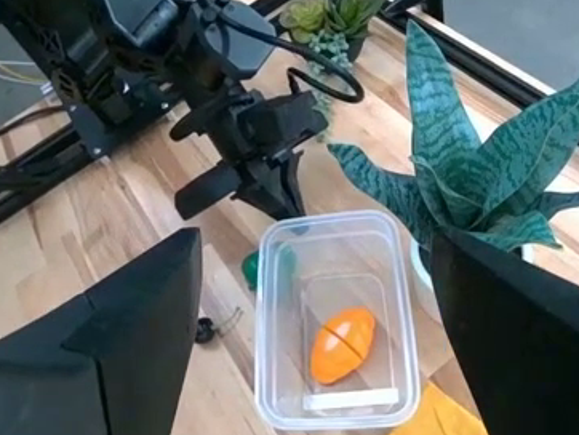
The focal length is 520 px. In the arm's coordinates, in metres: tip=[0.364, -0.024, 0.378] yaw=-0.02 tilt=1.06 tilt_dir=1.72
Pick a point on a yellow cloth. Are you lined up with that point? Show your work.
Yellow cloth: pixel (443, 424)
Spot straight below the gripper: below the picture
Error right in the picture ≈ 0.015 m
Error up in the picture ≈ 0.039 m
Picture right, in the arm's axes = (cos(yaw), sin(yaw)) = (cos(-0.02), sin(-0.02)) = (1.000, -0.020)
Picture up, in the arm's axes = (-sin(yaw), cos(yaw)) = (0.020, 1.000)
Move = error right × picture right + error up × picture up = 0.015 × (1.000, -0.020) + 0.039 × (0.020, 1.000) = (0.016, 0.039) m
Target = tip + move = (0.364, -0.024) + (0.016, 0.039) = (0.380, 0.015) m
Length of the move = √(0.016² + 0.039²) = 0.042 m
Lined up (within 0.02 m)? 0.042 ≥ 0.02, so no
